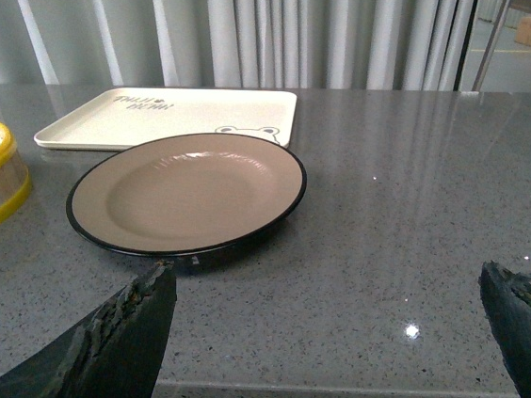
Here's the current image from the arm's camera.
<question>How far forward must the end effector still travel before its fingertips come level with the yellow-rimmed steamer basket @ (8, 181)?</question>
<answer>roughly 26.9 cm</answer>
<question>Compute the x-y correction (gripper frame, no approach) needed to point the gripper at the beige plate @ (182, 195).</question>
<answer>left: 12.1 cm; down: 13.5 cm</answer>
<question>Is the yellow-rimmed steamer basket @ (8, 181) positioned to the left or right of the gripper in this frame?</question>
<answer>left</answer>
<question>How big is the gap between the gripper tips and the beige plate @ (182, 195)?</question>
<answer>roughly 32.0 cm</answer>
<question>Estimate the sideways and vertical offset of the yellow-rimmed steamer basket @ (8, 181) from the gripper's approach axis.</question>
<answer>left: 30.7 cm; down: 12.2 cm</answer>
